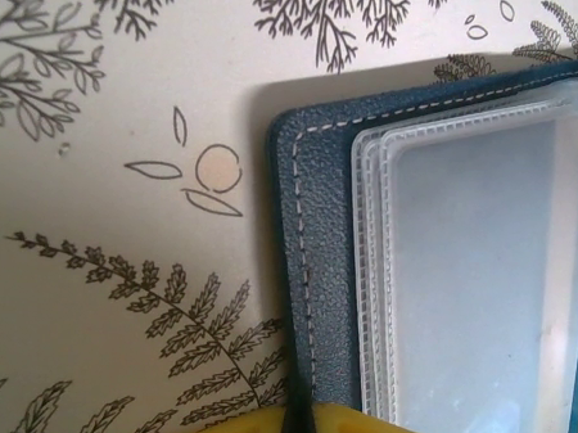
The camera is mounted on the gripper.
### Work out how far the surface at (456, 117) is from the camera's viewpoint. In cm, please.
around 8.7 centimetres

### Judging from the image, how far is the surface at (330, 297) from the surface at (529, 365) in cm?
around 6.2 centimetres

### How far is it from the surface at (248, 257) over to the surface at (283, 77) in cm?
around 2.8 centimetres

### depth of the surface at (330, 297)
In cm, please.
around 8.3 centimetres

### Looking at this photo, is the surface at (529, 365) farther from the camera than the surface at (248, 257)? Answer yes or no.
yes

